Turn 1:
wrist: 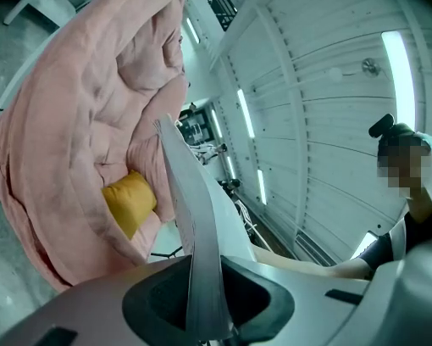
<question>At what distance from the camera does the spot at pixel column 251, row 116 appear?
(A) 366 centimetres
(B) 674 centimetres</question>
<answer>(A)</answer>
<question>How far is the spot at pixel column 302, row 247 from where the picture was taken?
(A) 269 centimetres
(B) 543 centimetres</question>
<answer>(A)</answer>
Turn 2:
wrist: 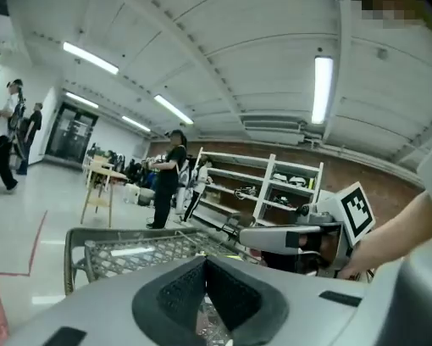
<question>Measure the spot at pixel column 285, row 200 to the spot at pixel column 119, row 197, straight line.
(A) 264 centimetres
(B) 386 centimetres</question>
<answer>(B)</answer>
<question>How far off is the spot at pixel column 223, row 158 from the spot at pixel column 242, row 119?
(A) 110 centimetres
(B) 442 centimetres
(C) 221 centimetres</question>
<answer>(A)</answer>
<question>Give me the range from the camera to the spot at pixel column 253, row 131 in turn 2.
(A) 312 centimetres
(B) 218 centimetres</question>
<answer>(A)</answer>
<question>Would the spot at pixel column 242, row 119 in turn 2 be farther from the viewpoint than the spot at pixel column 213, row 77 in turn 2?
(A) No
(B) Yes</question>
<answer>(B)</answer>
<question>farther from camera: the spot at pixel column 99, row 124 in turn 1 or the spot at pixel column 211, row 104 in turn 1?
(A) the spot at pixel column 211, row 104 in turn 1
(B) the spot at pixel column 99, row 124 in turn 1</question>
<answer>(A)</answer>
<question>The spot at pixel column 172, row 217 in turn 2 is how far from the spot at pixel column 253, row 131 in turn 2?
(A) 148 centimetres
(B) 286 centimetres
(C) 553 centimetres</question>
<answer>(B)</answer>
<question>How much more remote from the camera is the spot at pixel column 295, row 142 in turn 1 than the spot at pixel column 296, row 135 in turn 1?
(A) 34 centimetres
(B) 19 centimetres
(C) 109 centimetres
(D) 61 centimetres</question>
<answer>(A)</answer>
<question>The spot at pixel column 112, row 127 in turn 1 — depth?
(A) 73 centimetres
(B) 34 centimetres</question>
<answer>(B)</answer>
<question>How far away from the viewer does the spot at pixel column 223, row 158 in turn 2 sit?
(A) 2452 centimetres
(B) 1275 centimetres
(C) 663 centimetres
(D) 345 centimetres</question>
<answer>(D)</answer>
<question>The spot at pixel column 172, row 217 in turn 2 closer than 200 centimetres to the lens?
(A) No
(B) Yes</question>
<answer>(A)</answer>
